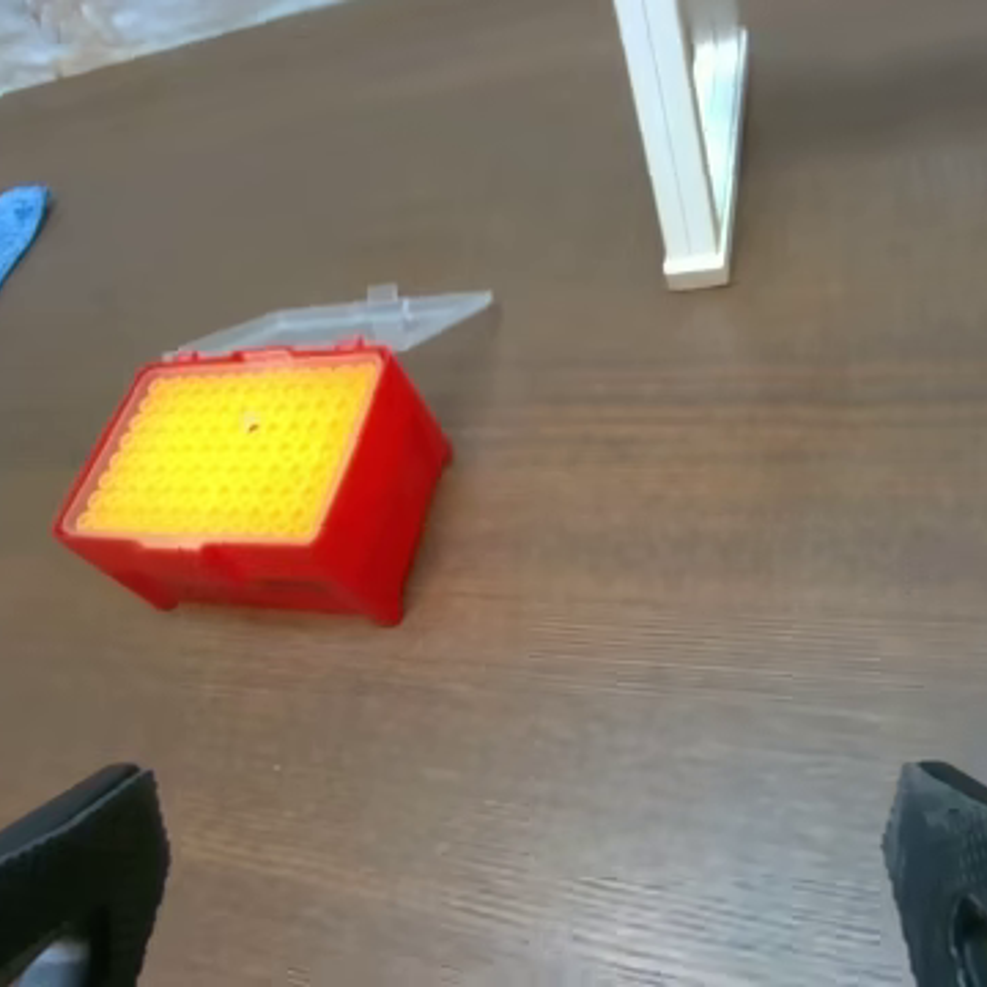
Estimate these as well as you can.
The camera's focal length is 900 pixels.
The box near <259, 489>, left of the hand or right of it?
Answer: Left, that's it.
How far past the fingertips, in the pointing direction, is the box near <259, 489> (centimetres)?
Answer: Around 20 cm to go.
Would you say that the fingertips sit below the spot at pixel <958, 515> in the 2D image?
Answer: Yes.
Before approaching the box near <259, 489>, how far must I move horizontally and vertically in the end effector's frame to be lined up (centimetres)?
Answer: You'd move 10 cm to the left and 7 cm down.
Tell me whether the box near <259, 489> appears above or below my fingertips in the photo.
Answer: The box near <259, 489> appears above the fingertips in the photo.
